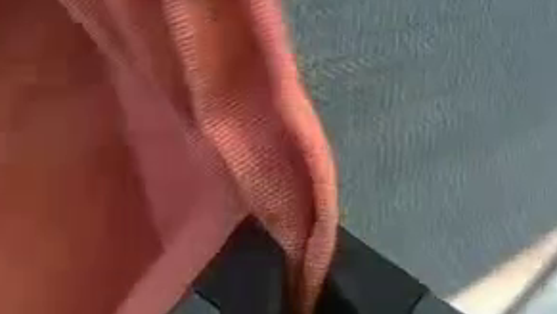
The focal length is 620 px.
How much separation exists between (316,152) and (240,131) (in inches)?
0.44

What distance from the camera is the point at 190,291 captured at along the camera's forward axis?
0.236ft

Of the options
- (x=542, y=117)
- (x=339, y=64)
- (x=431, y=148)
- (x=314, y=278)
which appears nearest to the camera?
(x=314, y=278)

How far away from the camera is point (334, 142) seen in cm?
24.3

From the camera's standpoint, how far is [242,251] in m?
0.084

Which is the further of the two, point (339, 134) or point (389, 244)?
point (389, 244)

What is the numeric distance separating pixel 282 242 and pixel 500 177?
283 mm

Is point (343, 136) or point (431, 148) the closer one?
point (343, 136)

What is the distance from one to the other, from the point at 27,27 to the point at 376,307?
0.333 feet

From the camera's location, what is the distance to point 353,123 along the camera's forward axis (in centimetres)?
24.6

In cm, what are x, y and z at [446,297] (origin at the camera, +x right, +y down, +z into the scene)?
(9.0, 7.6, 34.7)

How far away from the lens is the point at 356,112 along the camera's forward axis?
246mm

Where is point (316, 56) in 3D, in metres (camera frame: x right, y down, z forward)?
(0.013, -0.036, 0.221)

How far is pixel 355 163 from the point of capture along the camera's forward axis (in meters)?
0.255

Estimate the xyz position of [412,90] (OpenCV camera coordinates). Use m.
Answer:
(0.056, -0.028, 0.267)

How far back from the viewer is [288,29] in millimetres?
208

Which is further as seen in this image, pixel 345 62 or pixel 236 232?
pixel 345 62

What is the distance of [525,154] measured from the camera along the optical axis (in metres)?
0.357

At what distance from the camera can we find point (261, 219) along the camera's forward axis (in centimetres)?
9.0

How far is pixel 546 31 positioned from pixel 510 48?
1.35 inches

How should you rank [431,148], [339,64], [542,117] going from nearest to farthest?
1. [339,64]
2. [431,148]
3. [542,117]

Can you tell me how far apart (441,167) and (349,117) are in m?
0.077

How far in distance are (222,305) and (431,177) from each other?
24.2 centimetres
